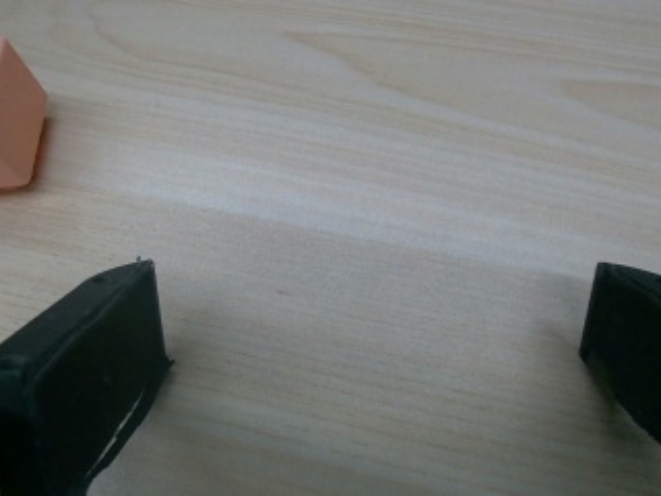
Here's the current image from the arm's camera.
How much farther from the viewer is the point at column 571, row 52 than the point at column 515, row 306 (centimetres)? 4.0 centimeters.
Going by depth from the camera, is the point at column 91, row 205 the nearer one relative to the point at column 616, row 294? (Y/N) N.
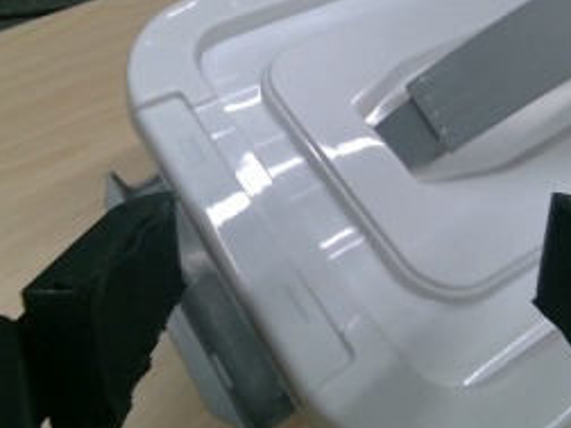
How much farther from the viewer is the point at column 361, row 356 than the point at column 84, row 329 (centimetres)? 3.4 centimeters.
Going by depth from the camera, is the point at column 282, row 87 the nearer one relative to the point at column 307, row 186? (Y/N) N.
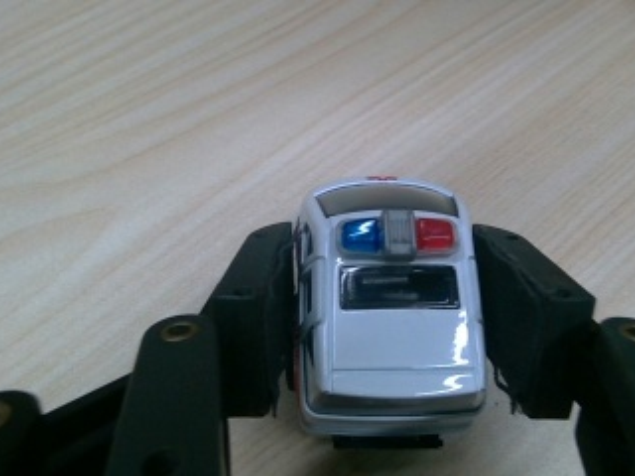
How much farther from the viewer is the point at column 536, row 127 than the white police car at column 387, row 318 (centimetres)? 5.5 centimeters.
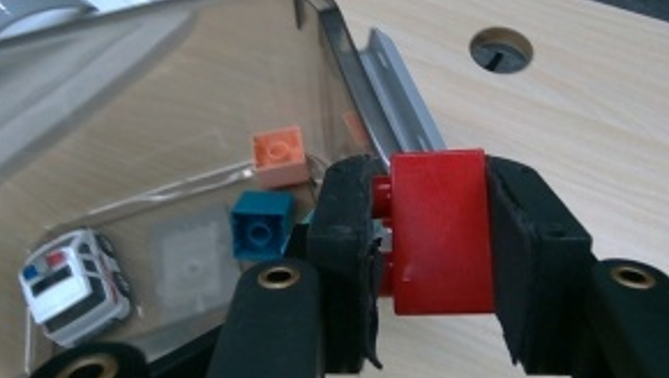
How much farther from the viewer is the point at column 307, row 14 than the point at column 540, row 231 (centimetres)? 17.0 centimeters.
